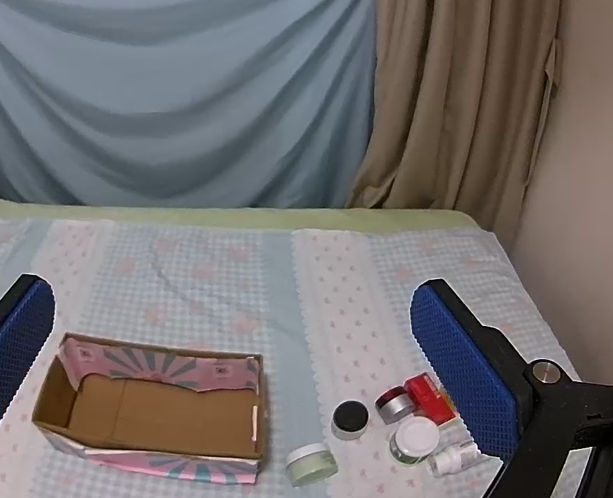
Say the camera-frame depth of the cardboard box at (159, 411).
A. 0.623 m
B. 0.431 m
A
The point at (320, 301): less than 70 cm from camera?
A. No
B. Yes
A
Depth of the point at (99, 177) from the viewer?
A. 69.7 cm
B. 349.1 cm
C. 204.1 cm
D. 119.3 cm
D
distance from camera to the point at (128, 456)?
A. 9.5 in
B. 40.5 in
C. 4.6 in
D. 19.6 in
D
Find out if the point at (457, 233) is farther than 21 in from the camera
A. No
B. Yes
B
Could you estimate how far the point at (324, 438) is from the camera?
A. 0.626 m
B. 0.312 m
A
